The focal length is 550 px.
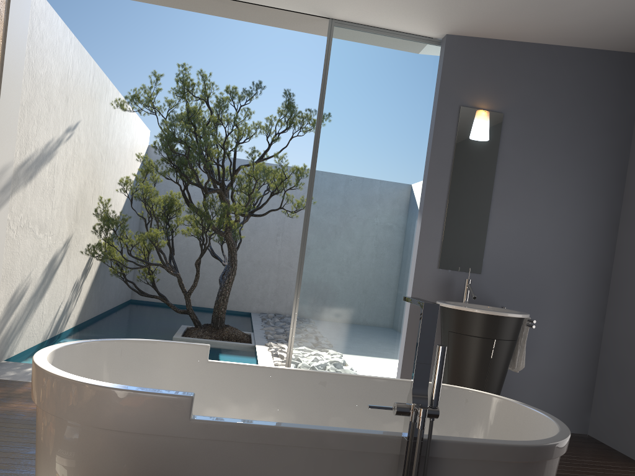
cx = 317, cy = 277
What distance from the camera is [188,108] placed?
635cm

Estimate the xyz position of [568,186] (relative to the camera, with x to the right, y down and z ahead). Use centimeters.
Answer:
(202, -74, 442)

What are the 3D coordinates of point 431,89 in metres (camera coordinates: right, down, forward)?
(0.90, -1.49, 4.34)

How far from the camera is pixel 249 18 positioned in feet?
14.3

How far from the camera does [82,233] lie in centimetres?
635

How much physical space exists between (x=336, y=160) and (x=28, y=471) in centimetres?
290

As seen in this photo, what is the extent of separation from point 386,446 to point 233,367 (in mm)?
1000

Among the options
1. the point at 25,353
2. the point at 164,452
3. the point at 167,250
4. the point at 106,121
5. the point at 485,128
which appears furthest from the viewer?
the point at 167,250

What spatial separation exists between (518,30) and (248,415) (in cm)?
344

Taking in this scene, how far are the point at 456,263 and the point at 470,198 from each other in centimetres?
53

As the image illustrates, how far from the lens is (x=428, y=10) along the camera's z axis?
3.84m

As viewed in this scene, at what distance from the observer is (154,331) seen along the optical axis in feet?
23.2

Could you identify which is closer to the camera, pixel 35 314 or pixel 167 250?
pixel 35 314

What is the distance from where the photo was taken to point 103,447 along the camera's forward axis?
171 cm

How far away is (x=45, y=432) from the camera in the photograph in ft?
5.96

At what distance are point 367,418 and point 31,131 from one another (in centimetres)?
374

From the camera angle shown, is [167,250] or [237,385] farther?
[167,250]

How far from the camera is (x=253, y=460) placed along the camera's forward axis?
69.1 inches

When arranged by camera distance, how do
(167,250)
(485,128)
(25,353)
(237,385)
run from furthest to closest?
(167,250) > (25,353) > (485,128) > (237,385)

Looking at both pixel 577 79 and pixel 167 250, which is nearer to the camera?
pixel 577 79

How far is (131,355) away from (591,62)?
4.13m

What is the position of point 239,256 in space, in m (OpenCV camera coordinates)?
(-1.42, -0.39, 10.00)

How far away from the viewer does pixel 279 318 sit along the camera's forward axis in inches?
377
